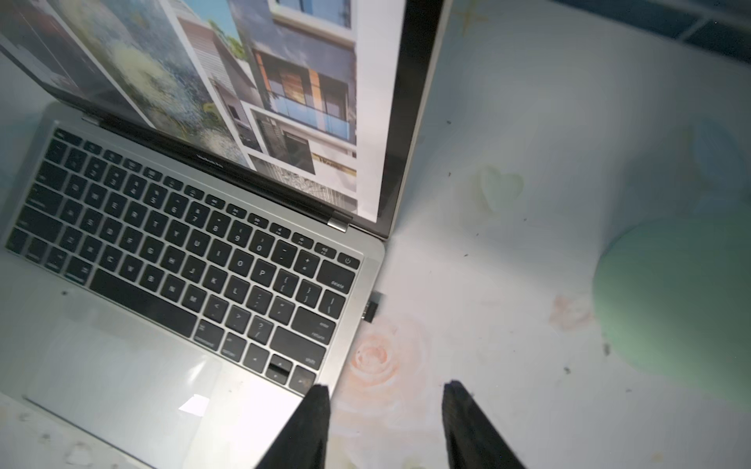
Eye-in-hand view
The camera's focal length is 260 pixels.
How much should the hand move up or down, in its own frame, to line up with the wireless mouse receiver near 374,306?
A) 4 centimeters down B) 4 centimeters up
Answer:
A) 4 centimeters down
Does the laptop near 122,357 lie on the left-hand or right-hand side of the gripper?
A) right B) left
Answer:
B) left
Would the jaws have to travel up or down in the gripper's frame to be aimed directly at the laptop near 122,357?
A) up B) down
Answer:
B) down
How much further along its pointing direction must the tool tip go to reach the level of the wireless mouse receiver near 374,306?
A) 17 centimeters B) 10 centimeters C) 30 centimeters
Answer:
B) 10 centimeters
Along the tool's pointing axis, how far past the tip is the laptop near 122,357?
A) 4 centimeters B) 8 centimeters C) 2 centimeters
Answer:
B) 8 centimeters
